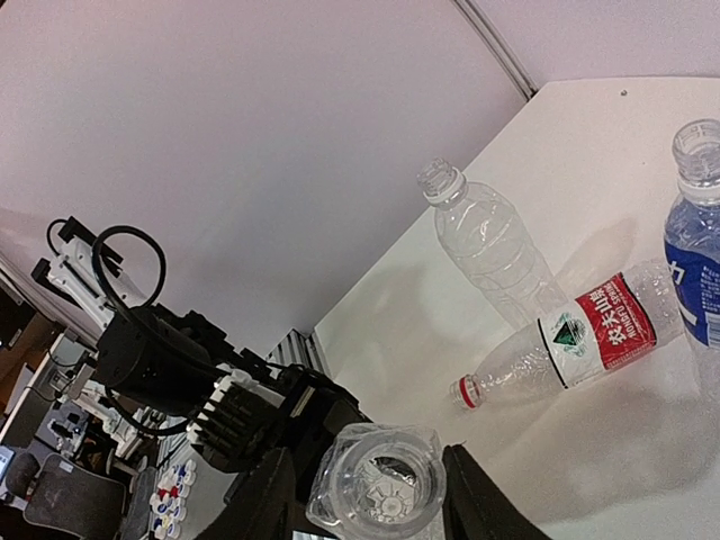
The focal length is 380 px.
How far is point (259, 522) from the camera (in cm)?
6.3
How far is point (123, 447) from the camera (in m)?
1.097
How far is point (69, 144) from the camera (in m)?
0.527
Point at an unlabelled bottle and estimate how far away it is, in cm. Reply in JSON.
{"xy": [480, 230], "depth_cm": 26.7}
